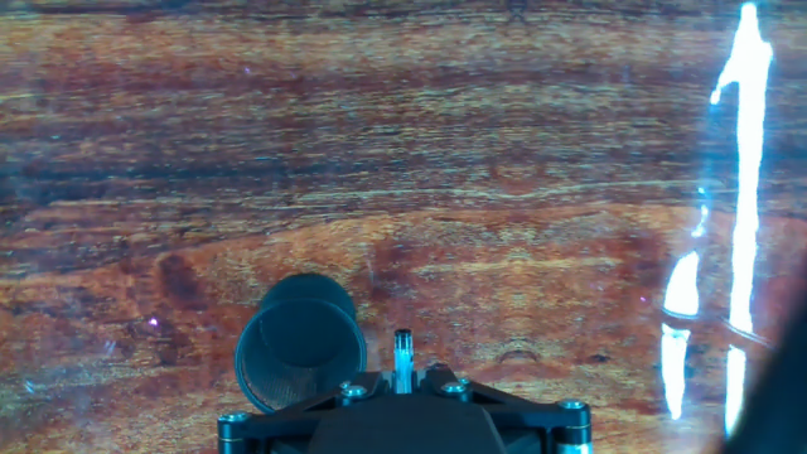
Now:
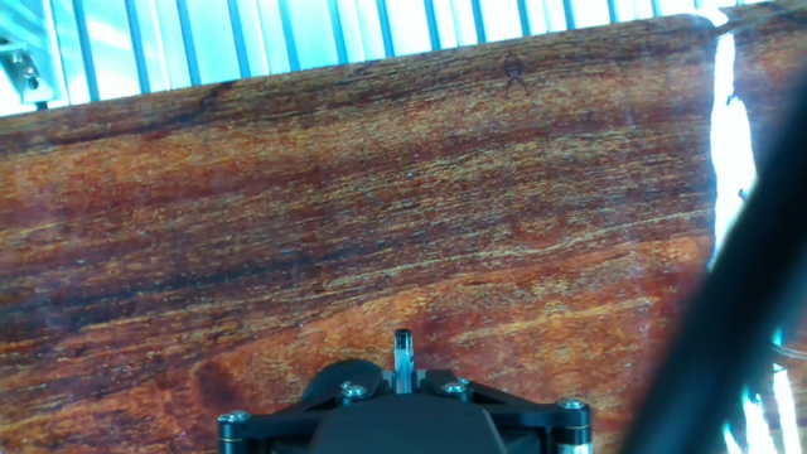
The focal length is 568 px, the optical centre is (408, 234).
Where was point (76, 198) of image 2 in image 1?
[54, 72]
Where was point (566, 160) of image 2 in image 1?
[555, 110]
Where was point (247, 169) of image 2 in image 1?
[230, 68]
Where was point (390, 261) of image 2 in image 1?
[363, 184]
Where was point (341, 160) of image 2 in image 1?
[327, 74]
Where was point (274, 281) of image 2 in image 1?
[245, 186]
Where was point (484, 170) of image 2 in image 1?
[471, 107]
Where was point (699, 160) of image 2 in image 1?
[687, 130]
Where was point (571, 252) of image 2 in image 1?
[544, 203]
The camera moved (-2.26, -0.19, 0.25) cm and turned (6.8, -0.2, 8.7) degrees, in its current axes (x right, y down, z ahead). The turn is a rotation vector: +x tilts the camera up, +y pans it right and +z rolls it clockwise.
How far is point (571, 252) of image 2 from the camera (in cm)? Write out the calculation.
In image 1: (544, 203)
Lens distortion: small
With the camera's turn undone = (544, 203) rotated by (-6.8, 0.2, -8.7) degrees = (545, 250)
Disparity in x = 545 − 571 = -26 px
Pixels from centre = 545 − 408 = 137 px
Depth = (focal length × move right − pixels from centre × move ahead) / disparity = (568 × (-2.26) − 137 × 0.25) / (-26) = (-1283.68 − 34.25) / (-26) = -1317.93 / (-26) = 50.7 cm
